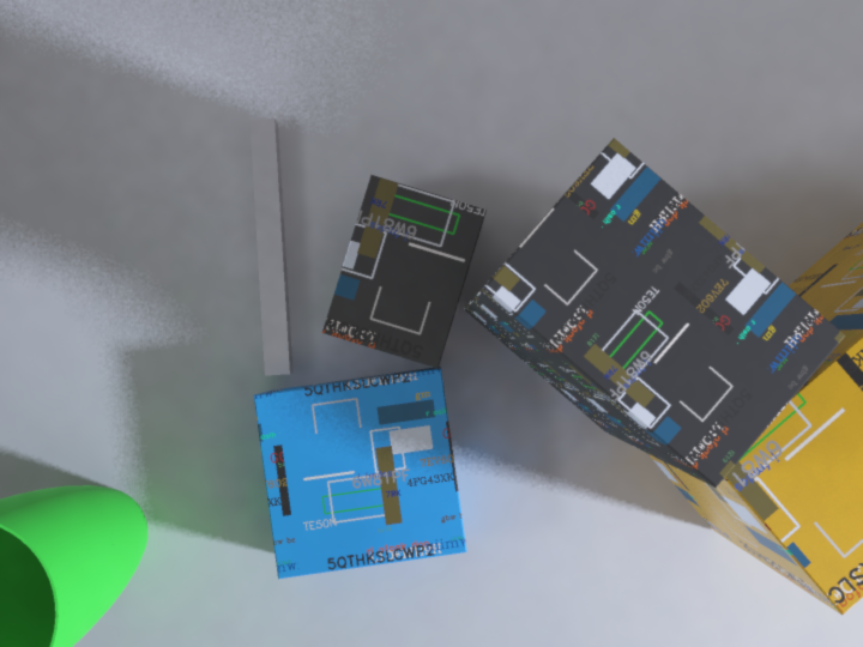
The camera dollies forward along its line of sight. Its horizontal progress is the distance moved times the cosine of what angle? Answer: 88°
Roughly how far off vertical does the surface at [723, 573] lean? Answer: 90°
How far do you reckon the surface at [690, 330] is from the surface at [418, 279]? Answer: 169 mm
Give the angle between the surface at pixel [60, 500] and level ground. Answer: 87°
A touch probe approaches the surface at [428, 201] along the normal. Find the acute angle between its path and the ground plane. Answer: 90°
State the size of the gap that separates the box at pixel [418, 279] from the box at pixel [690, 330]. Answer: 5 mm
